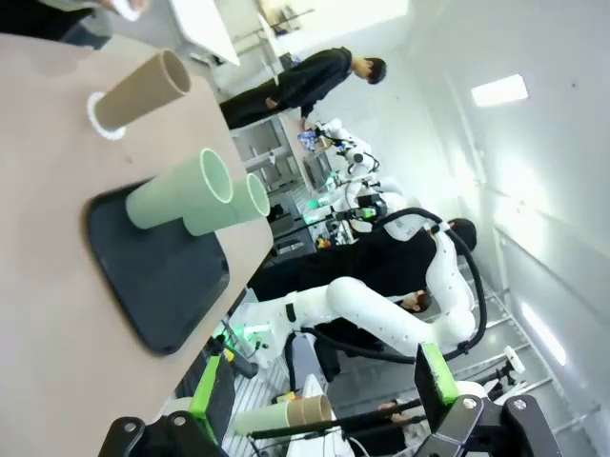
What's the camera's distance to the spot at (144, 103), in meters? 0.471 meters
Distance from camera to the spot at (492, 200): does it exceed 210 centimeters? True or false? True
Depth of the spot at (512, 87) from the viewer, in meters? 2.340 meters
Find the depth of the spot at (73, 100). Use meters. 0.439 meters
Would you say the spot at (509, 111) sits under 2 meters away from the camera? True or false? False
